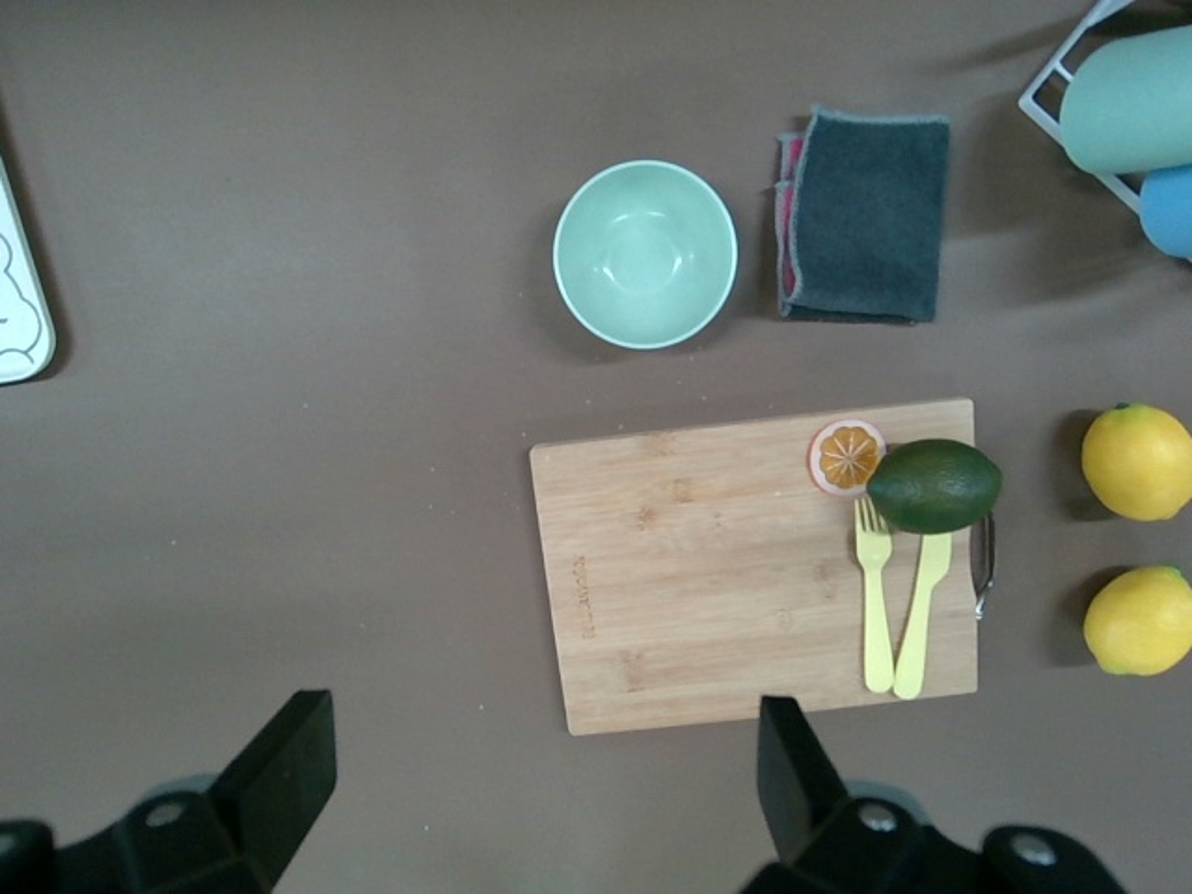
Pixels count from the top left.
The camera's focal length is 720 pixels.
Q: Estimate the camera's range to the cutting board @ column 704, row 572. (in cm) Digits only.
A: 55.4
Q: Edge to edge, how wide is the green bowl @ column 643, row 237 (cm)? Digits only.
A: 12.0
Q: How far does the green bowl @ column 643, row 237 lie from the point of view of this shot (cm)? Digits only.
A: 50.7
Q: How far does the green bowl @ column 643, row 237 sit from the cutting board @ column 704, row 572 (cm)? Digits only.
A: 25.3
